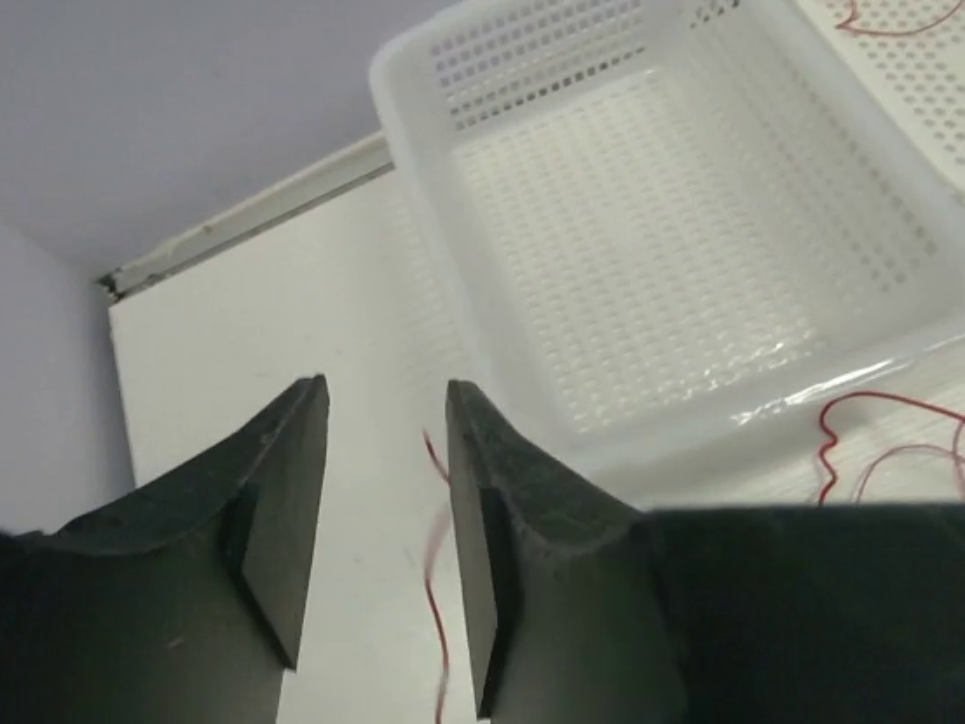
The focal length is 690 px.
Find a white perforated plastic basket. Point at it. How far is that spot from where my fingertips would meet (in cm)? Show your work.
Where the fingertips would meet: pixel (384, 391), depth ≈ 14.9 cm
White perforated plastic basket: pixel (691, 236), depth ≈ 48.0 cm
Ahead = object depth - fingertip depth = 48.0 - 14.9 = 33.1 cm
Right of the fingertips ≈ 20.4 cm
Down from the fingertips ≈ -7.3 cm
Straight-line distance = sqrt(ahead^2 + right^2 + down^2) = sqrt(33.1^2 + 20.4^2 + (-7.3)^2) = 39.6 cm
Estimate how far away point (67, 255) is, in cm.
59.5
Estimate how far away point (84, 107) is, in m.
0.488
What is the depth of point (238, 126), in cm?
55.1
